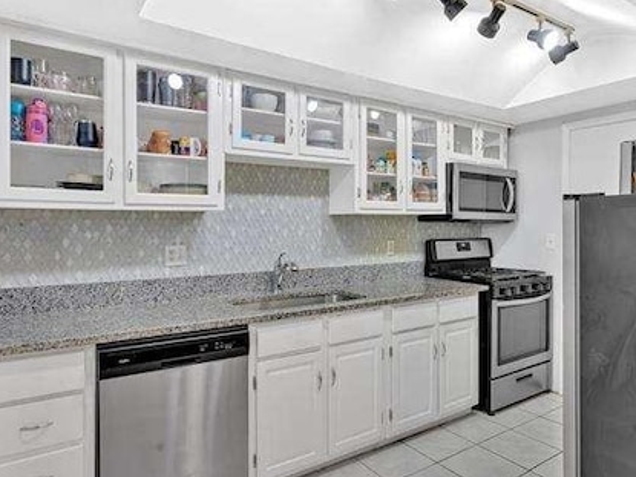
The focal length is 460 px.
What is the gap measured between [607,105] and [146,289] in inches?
134

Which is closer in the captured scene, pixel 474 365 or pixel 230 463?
pixel 230 463

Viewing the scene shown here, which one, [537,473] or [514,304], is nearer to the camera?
[537,473]

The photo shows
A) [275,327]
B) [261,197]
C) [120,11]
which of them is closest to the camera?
[120,11]

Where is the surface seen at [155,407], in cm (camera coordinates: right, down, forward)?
(-68, 71, 200)

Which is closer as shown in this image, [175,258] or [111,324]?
[111,324]

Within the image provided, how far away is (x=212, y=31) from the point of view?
2148 millimetres

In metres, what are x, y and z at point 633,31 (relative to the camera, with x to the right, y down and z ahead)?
(1.86, -1.22, 2.55)

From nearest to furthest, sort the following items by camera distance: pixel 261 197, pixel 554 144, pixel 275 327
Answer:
pixel 275 327 → pixel 261 197 → pixel 554 144

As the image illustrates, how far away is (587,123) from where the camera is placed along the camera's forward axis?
3410 millimetres

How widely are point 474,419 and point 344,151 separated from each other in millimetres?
2074

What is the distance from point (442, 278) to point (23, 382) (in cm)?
281

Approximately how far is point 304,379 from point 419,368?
2.86ft

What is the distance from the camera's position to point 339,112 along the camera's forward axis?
9.84ft

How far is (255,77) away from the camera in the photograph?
2.62m

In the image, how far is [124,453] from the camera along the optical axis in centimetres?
194

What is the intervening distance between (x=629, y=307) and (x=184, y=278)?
2203 mm

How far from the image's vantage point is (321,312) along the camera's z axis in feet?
8.09

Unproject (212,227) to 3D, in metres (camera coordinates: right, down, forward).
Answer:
(-0.63, -0.07, 2.81)

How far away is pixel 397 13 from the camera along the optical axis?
2533 millimetres

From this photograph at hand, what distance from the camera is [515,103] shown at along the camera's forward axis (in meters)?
3.34

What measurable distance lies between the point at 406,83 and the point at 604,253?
1.89 m

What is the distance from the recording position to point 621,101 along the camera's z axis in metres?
3.15
